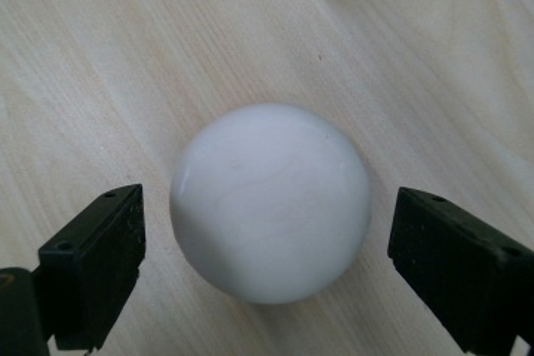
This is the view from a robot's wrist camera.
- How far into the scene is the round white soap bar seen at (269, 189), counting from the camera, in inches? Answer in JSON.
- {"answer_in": 3.8}
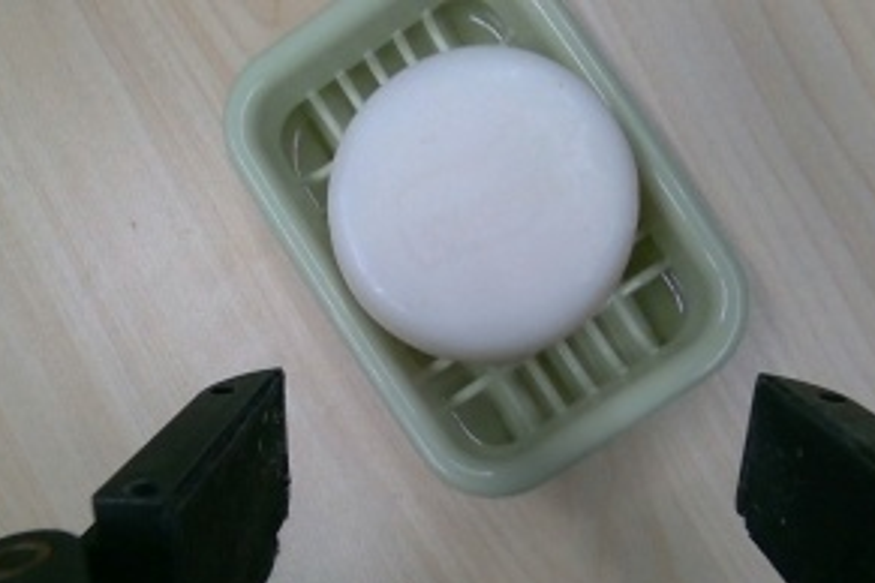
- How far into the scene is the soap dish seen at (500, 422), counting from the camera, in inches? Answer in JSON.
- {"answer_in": 6.7}
